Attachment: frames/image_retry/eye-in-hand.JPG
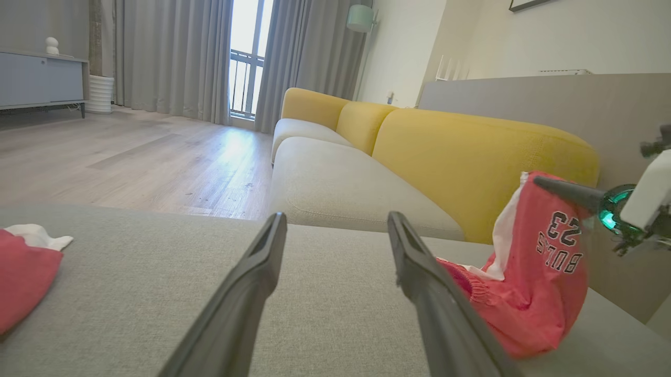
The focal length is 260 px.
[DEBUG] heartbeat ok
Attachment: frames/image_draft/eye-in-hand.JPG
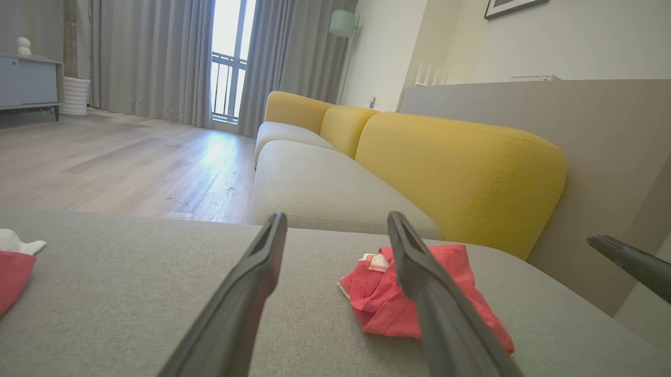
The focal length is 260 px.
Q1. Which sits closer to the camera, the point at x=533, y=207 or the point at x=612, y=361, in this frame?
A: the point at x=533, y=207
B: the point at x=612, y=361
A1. B: the point at x=612, y=361

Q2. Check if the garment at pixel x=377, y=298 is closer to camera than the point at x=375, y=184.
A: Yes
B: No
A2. A: Yes

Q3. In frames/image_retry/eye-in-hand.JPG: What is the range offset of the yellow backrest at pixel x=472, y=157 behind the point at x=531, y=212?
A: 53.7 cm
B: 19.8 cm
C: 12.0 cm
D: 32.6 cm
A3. A: 53.7 cm

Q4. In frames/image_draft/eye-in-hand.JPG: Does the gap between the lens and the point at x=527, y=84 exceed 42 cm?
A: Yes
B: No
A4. A: Yes

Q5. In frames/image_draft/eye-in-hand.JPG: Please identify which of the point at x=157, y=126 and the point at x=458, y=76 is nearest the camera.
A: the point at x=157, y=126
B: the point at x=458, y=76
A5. B: the point at x=458, y=76

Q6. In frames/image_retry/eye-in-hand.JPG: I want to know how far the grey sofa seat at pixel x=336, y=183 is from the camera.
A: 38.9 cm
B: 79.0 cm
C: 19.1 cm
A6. B: 79.0 cm

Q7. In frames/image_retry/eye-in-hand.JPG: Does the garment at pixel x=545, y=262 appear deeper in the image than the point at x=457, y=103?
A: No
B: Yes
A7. A: No

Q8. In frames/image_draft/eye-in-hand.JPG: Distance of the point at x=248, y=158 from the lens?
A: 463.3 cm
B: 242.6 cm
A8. B: 242.6 cm

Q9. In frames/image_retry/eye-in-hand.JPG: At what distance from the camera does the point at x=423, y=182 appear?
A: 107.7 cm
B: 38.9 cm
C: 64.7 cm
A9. A: 107.7 cm

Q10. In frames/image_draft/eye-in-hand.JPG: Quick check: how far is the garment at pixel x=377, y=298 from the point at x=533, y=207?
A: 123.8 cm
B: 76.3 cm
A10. B: 76.3 cm

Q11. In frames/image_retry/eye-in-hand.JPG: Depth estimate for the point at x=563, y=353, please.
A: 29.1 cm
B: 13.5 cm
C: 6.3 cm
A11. A: 29.1 cm

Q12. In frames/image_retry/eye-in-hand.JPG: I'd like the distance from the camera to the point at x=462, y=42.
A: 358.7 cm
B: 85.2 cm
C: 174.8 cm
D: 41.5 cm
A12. C: 174.8 cm

